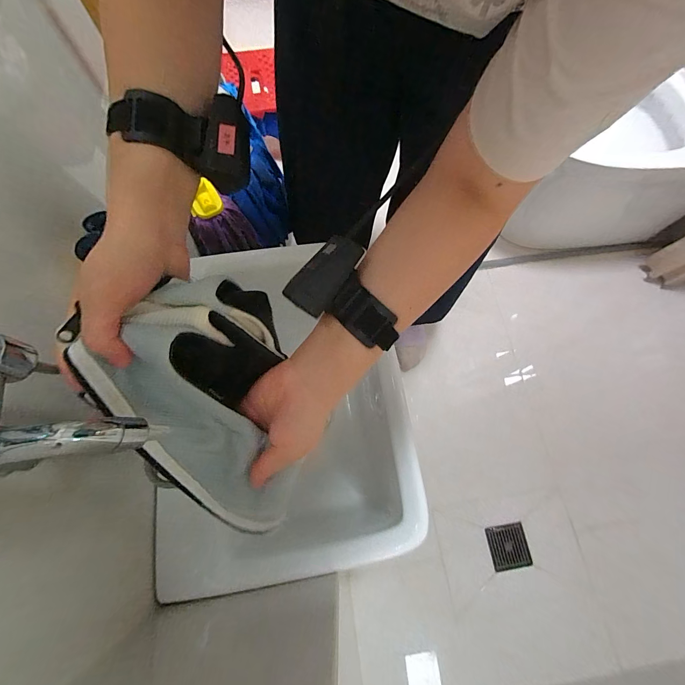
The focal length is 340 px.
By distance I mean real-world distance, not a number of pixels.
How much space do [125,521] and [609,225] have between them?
51.79 inches

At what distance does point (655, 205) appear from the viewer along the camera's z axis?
88.8 centimetres

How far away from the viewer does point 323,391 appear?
11.08 inches

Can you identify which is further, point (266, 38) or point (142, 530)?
point (266, 38)

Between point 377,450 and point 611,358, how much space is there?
0.862 metres

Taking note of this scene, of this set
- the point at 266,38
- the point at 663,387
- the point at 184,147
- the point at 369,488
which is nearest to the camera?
the point at 184,147

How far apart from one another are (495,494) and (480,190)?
85.8 centimetres

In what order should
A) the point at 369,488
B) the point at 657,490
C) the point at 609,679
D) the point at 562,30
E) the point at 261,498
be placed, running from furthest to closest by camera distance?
the point at 657,490, the point at 609,679, the point at 369,488, the point at 261,498, the point at 562,30

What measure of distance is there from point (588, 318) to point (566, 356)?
0.137 m

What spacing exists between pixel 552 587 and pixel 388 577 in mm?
381

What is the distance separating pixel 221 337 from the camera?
265 millimetres

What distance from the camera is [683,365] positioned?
0.954 metres

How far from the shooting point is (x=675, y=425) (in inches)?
36.51

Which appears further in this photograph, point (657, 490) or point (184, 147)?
point (657, 490)

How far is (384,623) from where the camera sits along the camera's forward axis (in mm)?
726

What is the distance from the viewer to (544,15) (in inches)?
6.13

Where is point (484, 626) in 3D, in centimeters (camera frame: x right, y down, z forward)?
(31.5, 62.9, 73.4)

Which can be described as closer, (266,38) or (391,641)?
(266,38)

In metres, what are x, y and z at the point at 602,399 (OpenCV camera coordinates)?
(0.778, 0.172, 0.990)

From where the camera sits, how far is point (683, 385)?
94.0 centimetres

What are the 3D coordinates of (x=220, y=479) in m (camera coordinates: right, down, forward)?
(-0.109, 0.123, 0.301)

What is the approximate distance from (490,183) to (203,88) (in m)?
0.234

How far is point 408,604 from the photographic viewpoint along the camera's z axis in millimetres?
749
